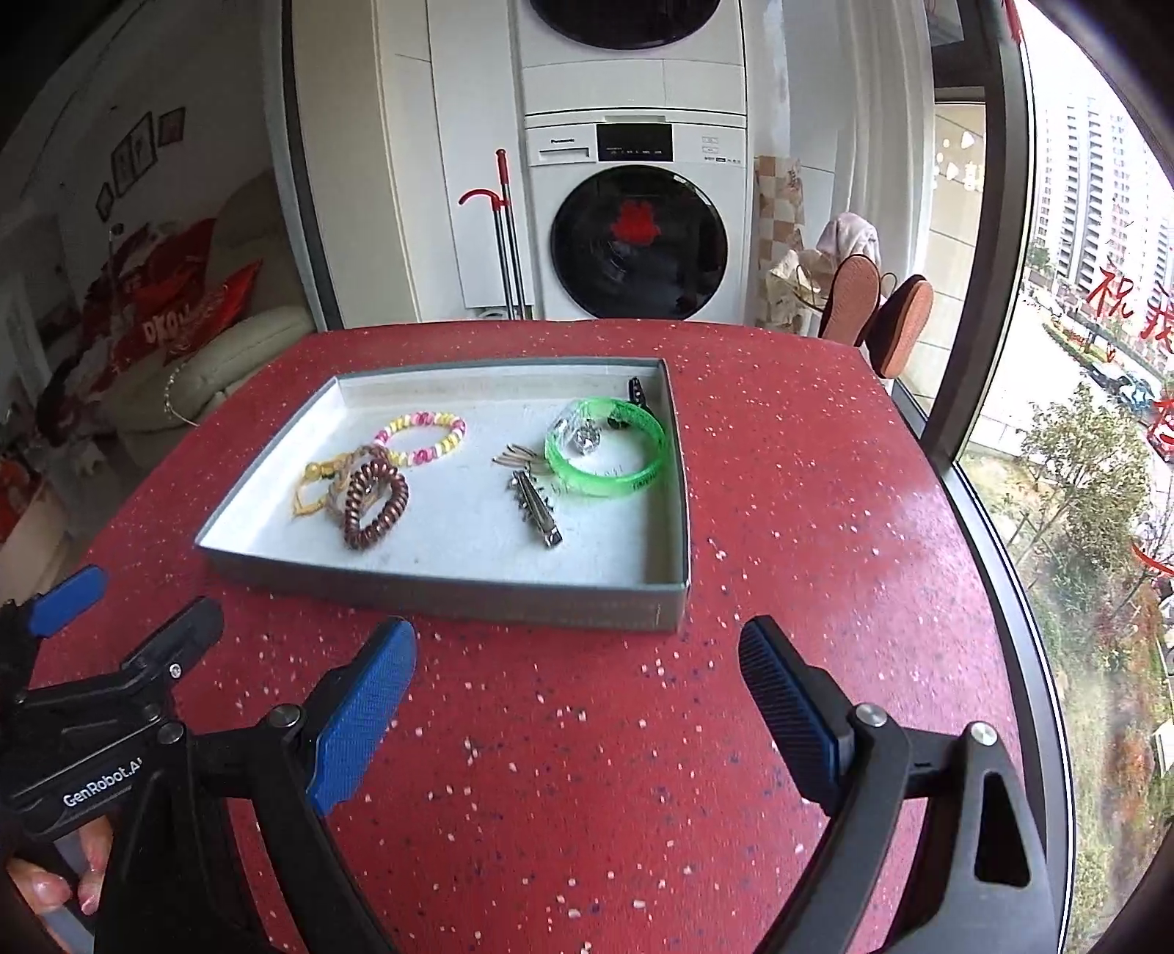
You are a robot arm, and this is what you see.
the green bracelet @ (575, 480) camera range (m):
0.26
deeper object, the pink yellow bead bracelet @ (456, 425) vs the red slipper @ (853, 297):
red slipper
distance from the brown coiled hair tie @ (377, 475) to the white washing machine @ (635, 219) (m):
1.10
